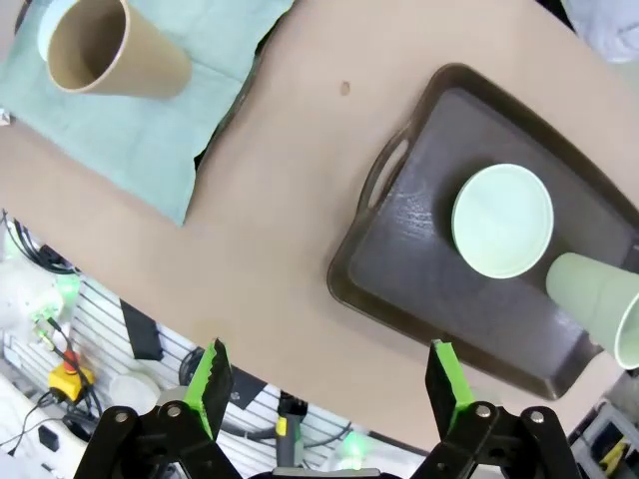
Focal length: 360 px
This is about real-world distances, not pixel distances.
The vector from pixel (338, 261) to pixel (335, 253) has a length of 0.010 meters.
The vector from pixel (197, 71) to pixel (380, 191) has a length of 0.241 meters.
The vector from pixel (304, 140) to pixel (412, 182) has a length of 0.124 meters.
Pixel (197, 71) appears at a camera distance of 0.347 meters.
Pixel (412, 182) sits 0.375 meters from the camera.
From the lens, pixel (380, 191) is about 0.379 meters away.
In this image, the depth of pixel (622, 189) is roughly 0.360 meters.
